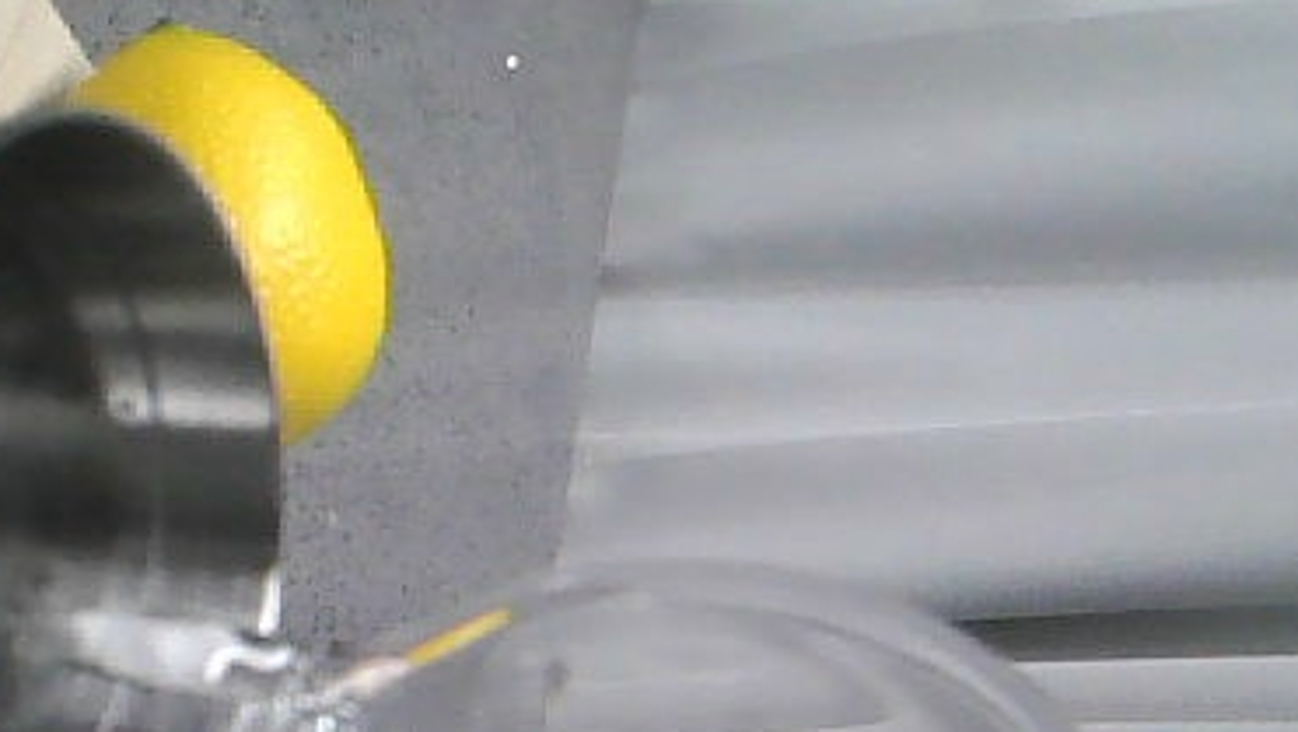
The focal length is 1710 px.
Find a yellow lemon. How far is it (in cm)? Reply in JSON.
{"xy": [246, 124], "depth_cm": 32.6}
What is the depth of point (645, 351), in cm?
78.5
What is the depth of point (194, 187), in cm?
10.8
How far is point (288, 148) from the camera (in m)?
0.33
